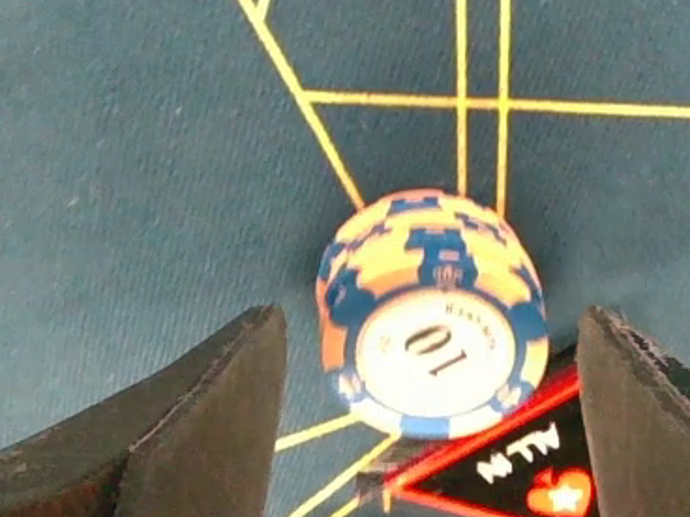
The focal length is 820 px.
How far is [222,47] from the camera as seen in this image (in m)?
0.137

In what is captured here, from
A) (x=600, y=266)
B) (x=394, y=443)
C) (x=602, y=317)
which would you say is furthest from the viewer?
(x=394, y=443)

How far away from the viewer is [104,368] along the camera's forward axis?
0.176m

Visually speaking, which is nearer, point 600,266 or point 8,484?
point 8,484

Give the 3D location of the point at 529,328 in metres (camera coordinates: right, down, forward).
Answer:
(0.032, 0.012, 0.139)

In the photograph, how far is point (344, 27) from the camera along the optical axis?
0.133 meters

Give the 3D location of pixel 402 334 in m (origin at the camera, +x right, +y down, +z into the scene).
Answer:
(0.010, 0.013, 0.138)

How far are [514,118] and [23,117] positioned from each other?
0.085 metres

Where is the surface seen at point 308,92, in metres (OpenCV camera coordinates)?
(-0.006, -0.028, 0.140)

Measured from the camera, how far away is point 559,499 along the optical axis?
7.10 inches

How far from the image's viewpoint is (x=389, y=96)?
139mm

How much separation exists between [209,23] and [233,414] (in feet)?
0.208

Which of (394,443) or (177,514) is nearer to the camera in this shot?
(177,514)

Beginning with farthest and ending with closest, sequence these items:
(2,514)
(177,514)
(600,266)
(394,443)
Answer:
(394,443), (600,266), (177,514), (2,514)

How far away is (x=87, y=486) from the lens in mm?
74

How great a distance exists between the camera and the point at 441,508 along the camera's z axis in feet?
0.606

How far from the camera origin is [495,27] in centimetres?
13.1

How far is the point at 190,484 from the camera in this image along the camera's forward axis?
97mm

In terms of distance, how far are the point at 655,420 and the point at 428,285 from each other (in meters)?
0.047

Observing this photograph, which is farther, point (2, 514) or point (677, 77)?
point (677, 77)

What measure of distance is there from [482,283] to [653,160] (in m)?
0.040

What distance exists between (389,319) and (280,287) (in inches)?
1.28

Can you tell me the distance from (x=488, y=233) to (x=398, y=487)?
0.071 meters
